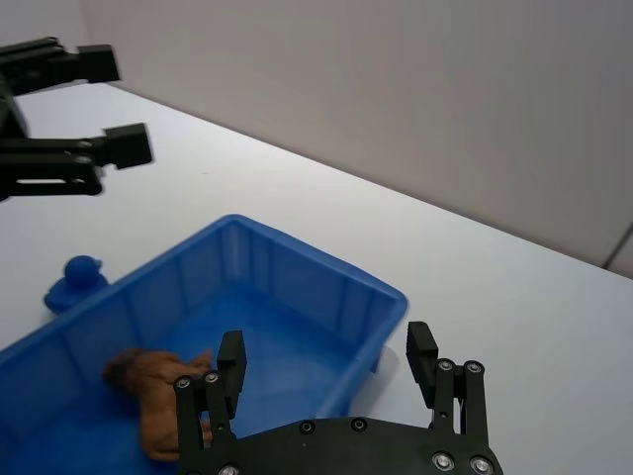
the spot at pixel (576,153) z distance from camera: 0.418 metres.
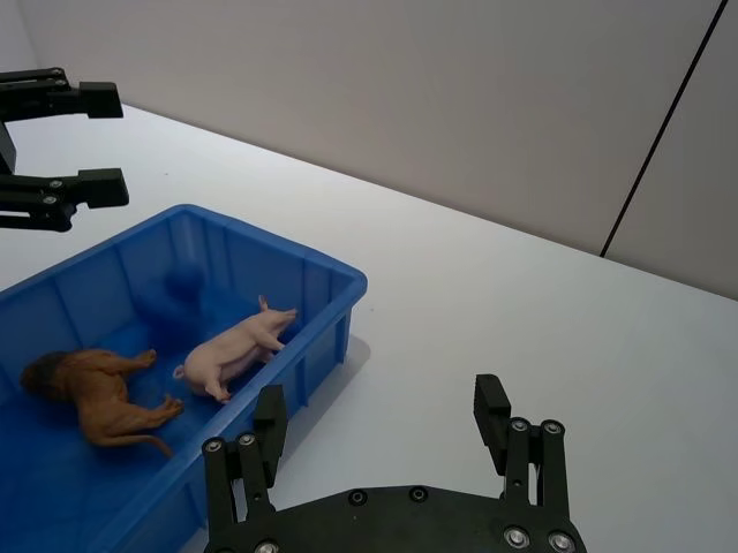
the spot at pixel (225,395) z distance from camera: 0.284 metres.
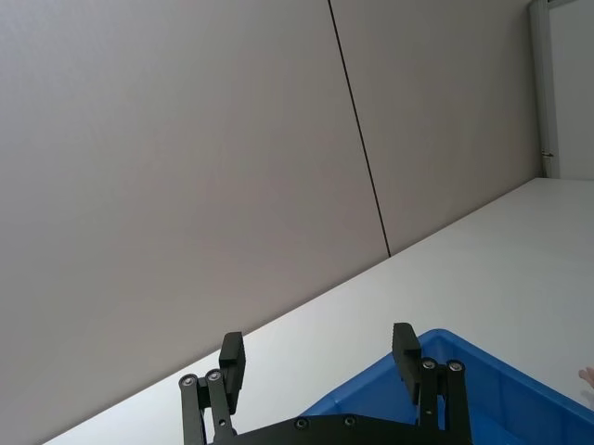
the spot at pixel (401,397) z distance from camera: 0.322 metres.
